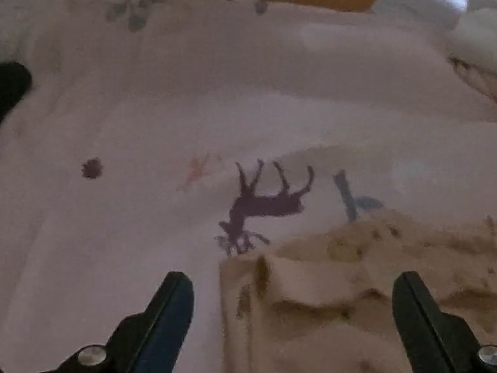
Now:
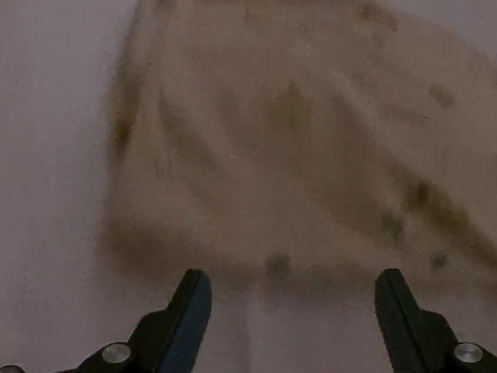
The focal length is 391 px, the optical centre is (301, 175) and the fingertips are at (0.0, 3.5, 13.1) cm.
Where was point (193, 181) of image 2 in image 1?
out of view
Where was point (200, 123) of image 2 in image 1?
out of view
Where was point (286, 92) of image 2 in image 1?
[359, 368]
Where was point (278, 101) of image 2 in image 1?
out of view
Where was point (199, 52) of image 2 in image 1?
[285, 359]
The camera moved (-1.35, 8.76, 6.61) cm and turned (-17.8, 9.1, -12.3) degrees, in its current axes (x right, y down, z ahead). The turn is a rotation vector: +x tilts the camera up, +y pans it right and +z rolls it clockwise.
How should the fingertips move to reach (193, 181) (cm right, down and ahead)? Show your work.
Match in image 1: out of view, so can't triangulate
Depth by eye ≈ 14.6 cm
Right of the camera = (x − centre x) × depth ÷ focal length = (193 − 301) × 14.6 ÷ 391 = -4.0 cm
Down from the camera = (y − centre y) × depth ÷ focal length = (181 − 175) × 14.6 ÷ 391 = 0.2 cm
Offset = (right, down, depth) − fingertips = (-4.0, 0.2, 14.6) − (0.0, 3.5, 13.1) = (-4.0, -3.3, 1.5) cm
Between the fingers? no
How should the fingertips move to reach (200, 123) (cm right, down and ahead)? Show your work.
Match in image 1: out of view, so can't triangulate
Depth by eye ≈ 16.1 cm
Right of the camera ≈ -4.3 cm
Down from the camera ≈ -2.2 cm
Offset = (right, down, depth) − fingertips = (-4.3, -2.2, 16.1) − (0.0, 3.5, 13.1) = (-4.3, -5.7, 3.0) cm
Between the fingers? no
